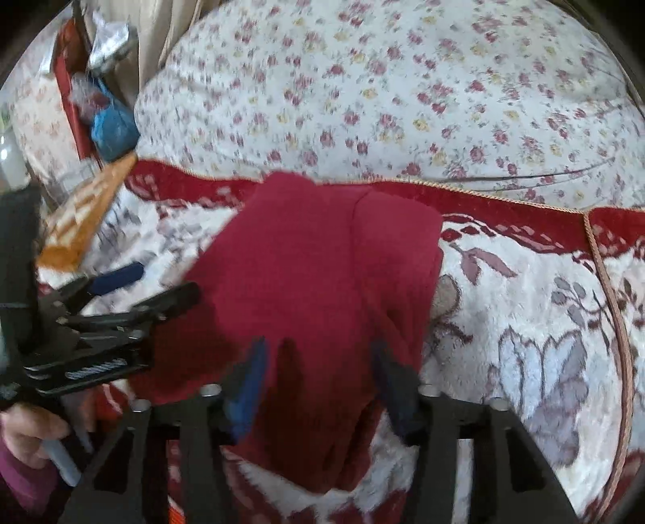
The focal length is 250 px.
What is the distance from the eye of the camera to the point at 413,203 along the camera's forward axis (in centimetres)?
19.3

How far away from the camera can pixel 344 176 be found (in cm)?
41.3

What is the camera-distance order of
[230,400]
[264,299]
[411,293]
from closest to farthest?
[230,400] → [411,293] → [264,299]

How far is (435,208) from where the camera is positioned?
0.32m

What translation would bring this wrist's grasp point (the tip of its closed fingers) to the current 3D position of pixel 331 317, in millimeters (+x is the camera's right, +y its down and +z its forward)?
(6, -14, 11)

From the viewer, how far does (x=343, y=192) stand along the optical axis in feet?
0.71

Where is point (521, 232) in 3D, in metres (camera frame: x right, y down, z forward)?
(0.283, -0.063, 0.254)

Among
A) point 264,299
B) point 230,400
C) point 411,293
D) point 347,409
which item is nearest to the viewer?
point 230,400

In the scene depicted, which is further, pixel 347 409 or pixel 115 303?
pixel 115 303

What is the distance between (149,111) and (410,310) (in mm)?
913

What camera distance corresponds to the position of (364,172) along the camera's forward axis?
1.304ft

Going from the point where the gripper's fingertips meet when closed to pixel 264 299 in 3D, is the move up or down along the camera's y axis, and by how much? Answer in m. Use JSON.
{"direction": "up", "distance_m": 0.023}

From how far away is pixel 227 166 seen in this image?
492mm

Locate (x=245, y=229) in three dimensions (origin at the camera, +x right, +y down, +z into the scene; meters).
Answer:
(-0.063, -0.041, 0.203)

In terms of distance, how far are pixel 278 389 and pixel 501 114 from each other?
1.609 feet

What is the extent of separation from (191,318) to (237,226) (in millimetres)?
91

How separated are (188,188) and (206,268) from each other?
42.3cm

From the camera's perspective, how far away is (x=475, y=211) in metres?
0.31

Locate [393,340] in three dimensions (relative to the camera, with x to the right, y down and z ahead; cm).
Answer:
(3.8, 3.2, 12.0)

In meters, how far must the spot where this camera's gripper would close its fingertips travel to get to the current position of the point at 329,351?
0.006

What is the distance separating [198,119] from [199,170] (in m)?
0.14

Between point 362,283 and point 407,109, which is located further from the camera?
point 407,109

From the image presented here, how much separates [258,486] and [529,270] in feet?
1.08

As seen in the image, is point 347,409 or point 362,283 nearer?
point 347,409

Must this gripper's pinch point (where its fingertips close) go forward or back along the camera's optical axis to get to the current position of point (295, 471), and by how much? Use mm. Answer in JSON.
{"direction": "back", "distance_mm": 30}

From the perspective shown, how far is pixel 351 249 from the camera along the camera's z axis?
0.540ft

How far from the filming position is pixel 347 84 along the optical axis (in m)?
0.34
